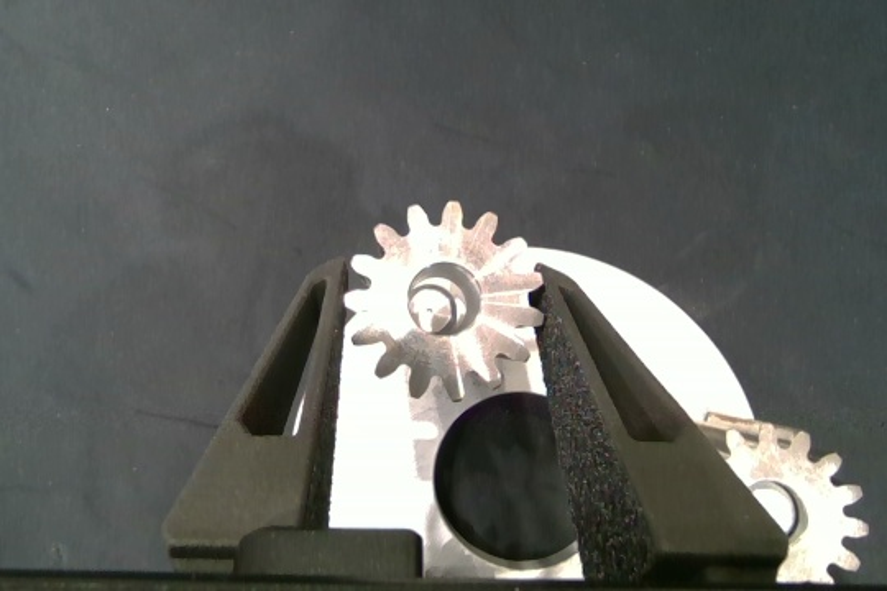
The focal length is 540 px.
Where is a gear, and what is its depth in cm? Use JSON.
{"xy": [444, 309], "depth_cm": 11.4}
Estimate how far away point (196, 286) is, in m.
0.179
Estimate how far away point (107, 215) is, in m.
0.184
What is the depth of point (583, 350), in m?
0.093
